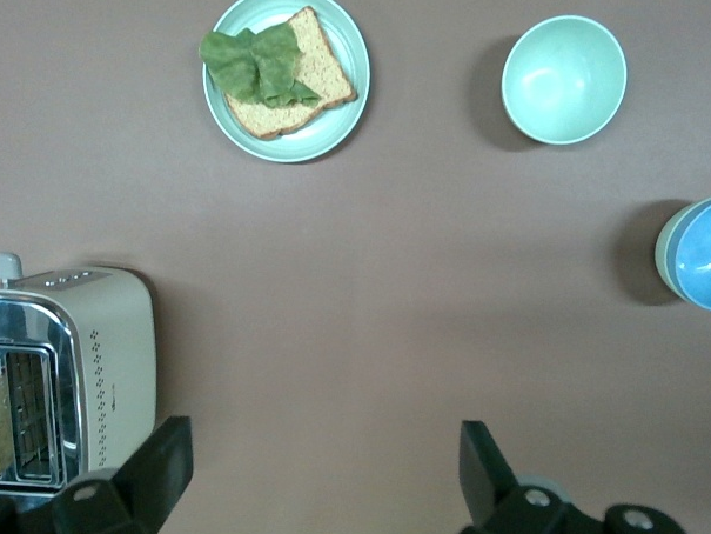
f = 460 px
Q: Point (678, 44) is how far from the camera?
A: The estimated depth of point (678, 44) from the camera is 0.536 metres.
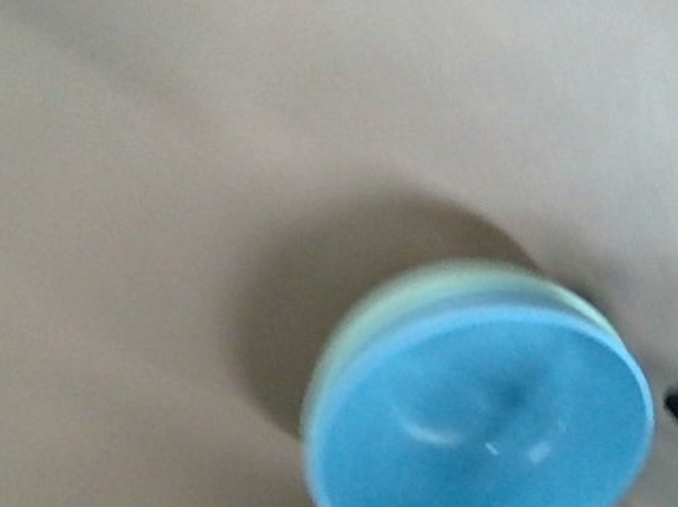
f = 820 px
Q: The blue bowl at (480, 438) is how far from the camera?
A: The estimated depth of the blue bowl at (480, 438) from the camera is 0.361 metres.
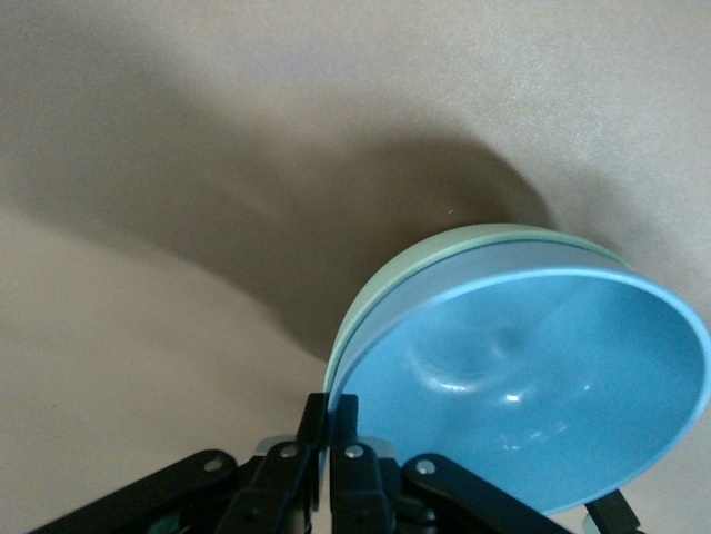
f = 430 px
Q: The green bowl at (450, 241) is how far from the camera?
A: The estimated depth of the green bowl at (450, 241) from the camera is 0.155 metres.
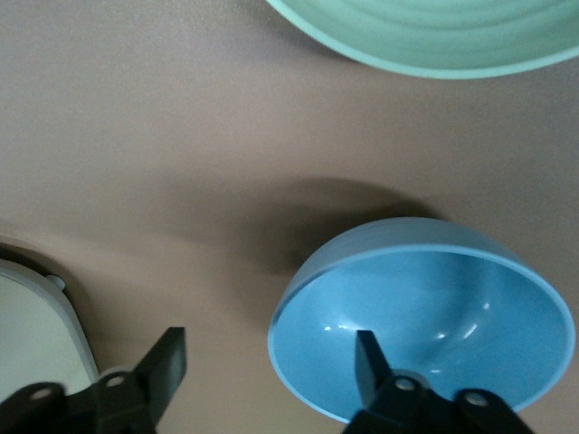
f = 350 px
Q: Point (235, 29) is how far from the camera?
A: The estimated depth of point (235, 29) from the camera is 0.145 metres.
